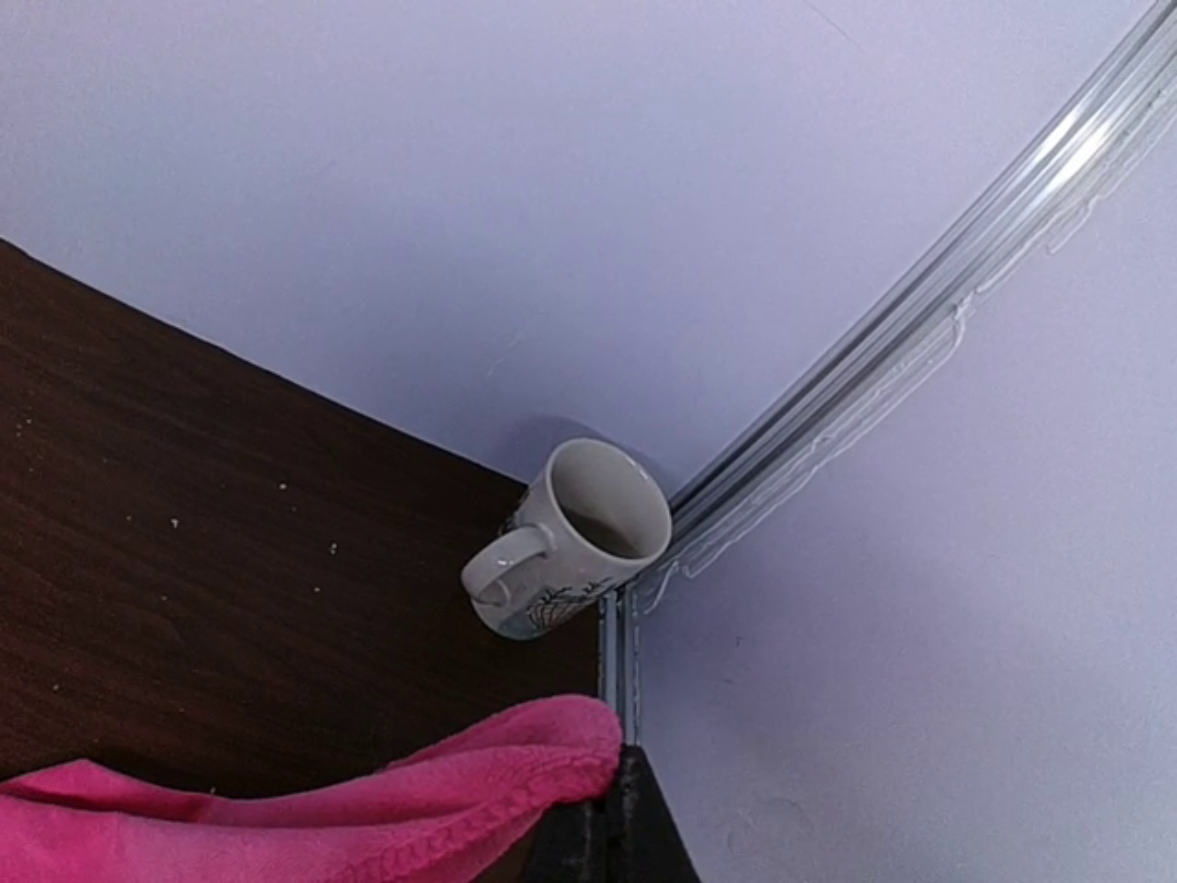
[INFO] the cream mug depth: 42 cm
[INFO] estimated width of the cream mug: 8 cm
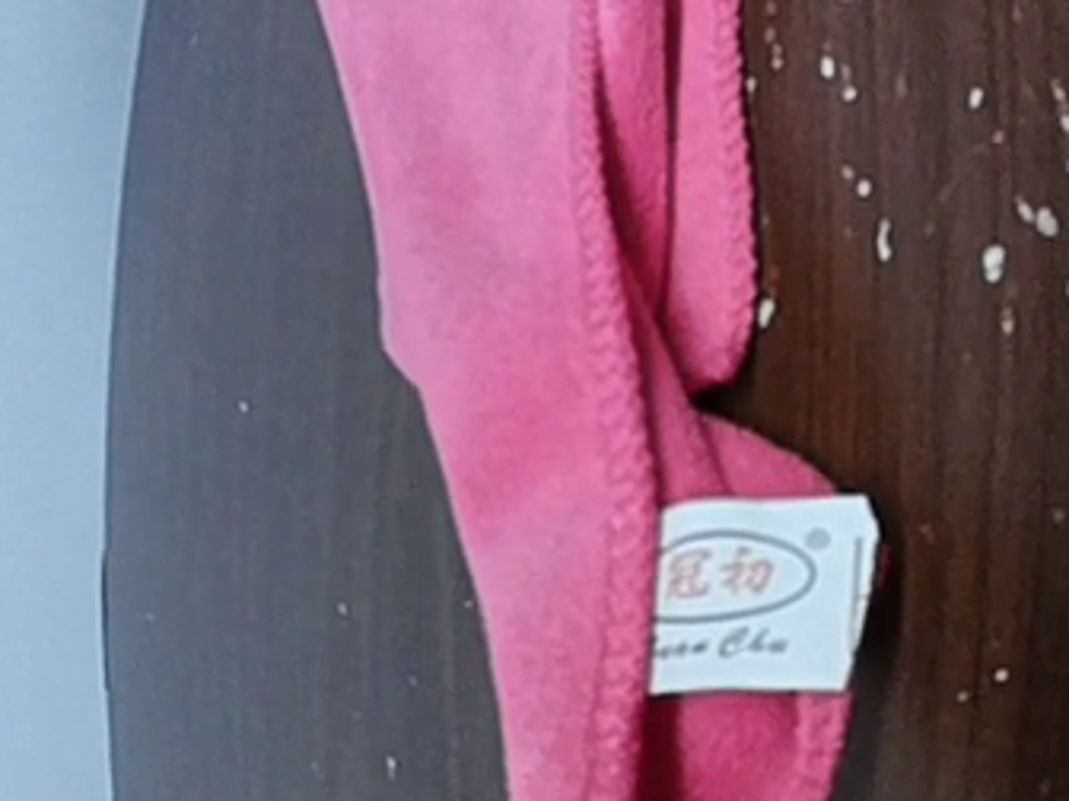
[INFO] the small white sewn-in label depth: 12 cm
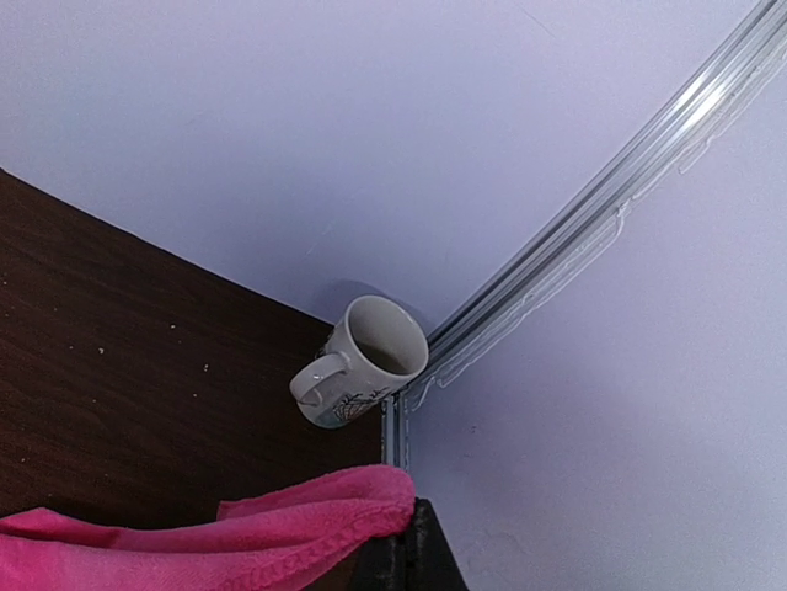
[INFO] the cream mug depth: 43 cm
